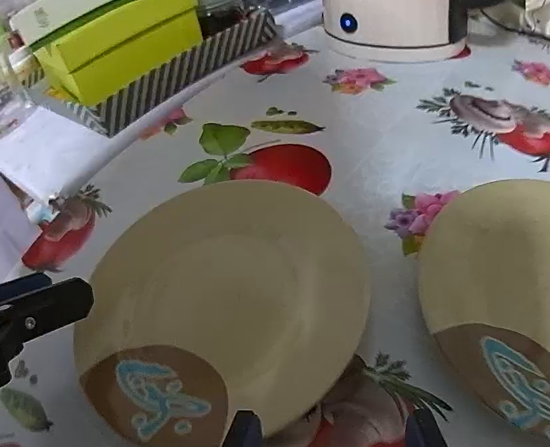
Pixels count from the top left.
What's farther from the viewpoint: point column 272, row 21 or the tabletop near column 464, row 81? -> Point column 272, row 21
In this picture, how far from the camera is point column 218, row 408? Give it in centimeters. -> 15.4 cm
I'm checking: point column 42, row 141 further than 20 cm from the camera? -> Yes
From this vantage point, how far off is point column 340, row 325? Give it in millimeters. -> 163 mm
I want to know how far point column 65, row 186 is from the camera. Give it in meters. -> 0.330 m
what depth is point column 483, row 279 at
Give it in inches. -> 6.8 in
